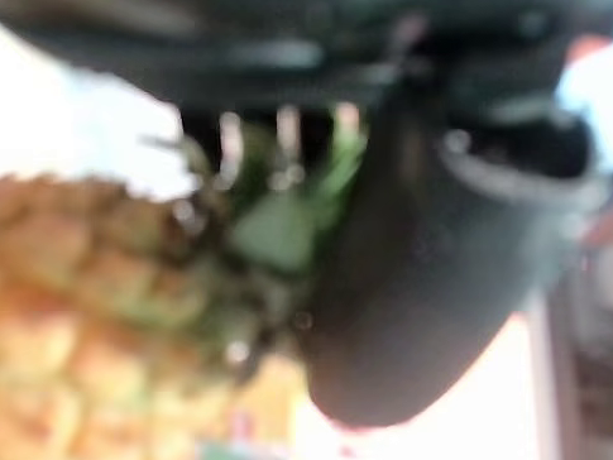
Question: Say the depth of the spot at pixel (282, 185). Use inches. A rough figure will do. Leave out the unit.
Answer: 3

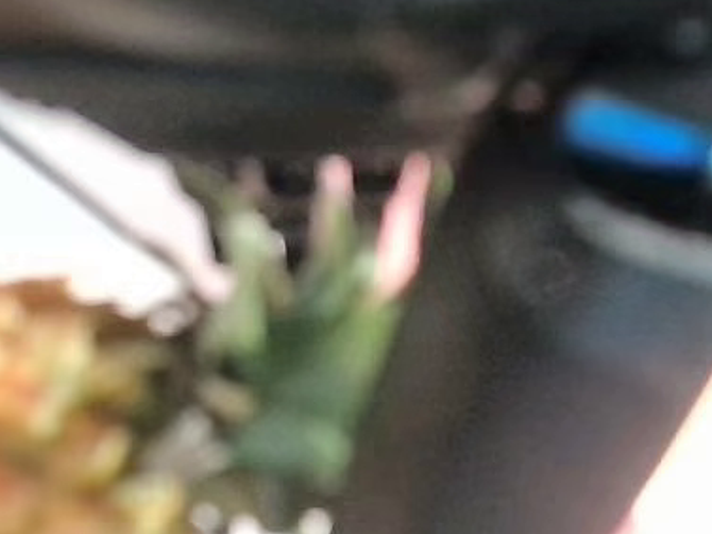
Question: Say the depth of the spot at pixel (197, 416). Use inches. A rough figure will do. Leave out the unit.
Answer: 3

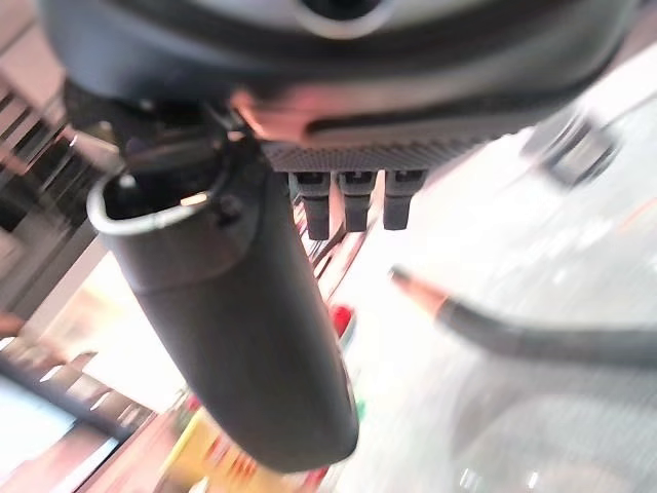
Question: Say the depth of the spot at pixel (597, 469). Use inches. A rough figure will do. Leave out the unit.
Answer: 6

